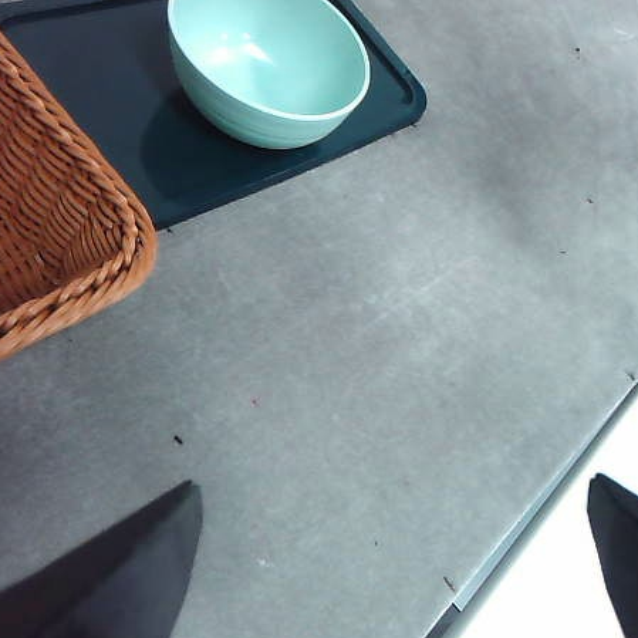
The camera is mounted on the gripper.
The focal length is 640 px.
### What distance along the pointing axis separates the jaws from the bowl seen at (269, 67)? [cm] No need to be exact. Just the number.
37

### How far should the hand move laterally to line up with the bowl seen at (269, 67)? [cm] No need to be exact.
left 9

